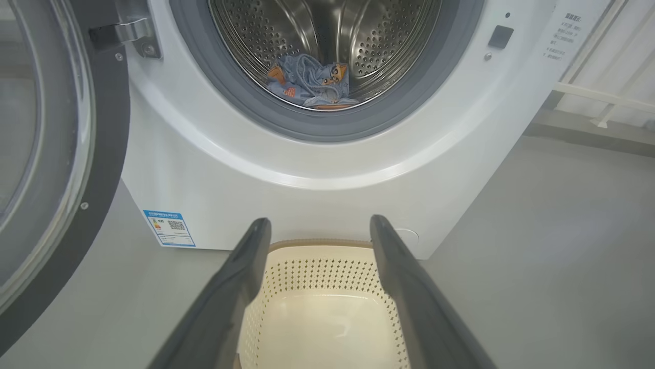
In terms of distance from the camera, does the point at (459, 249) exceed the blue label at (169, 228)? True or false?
True.

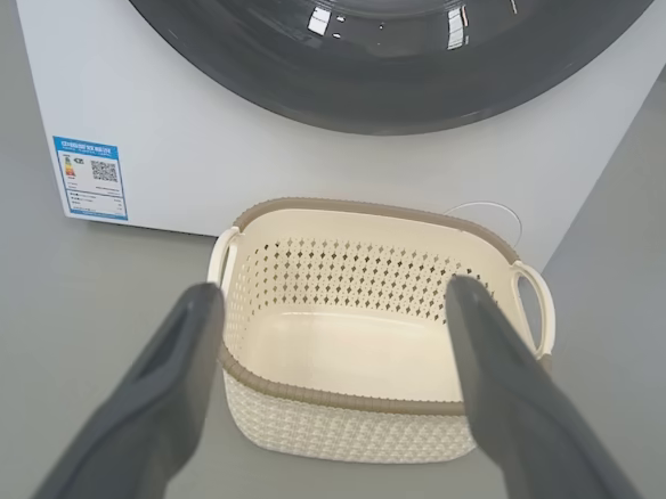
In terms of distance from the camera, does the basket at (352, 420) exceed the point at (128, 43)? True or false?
False.

